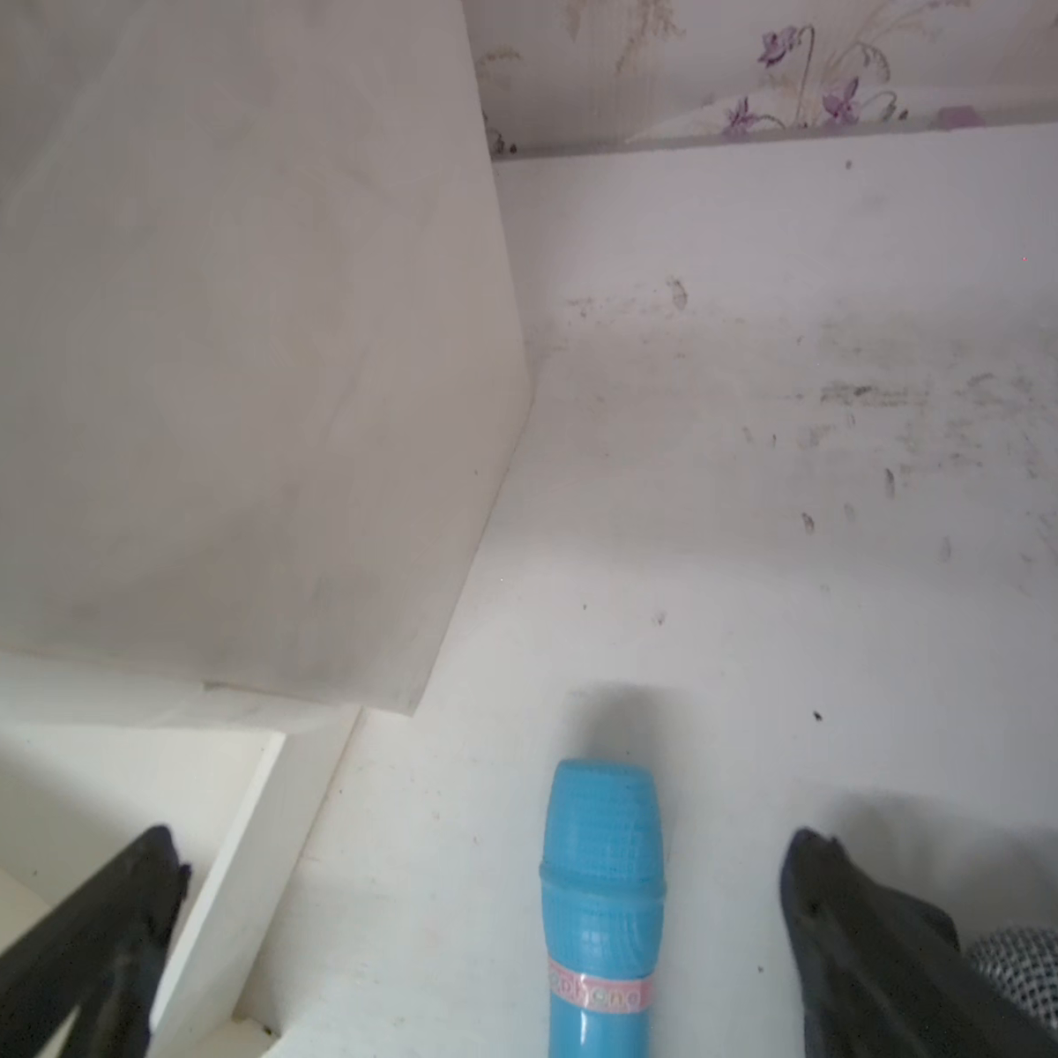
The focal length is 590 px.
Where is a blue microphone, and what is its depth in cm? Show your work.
Position in the image: (605, 883)
Edge pixels: (542, 908), (663, 908)
Span in pixels = 663 - 542 = 121 px
Actual span ~ 4.1 cm
Depth = focal length * actual span / span in pixels = 590 * 4.1 / 121 = 20.0 cm
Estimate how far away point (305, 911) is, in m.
0.25
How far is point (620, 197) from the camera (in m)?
0.34
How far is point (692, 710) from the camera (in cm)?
25.2
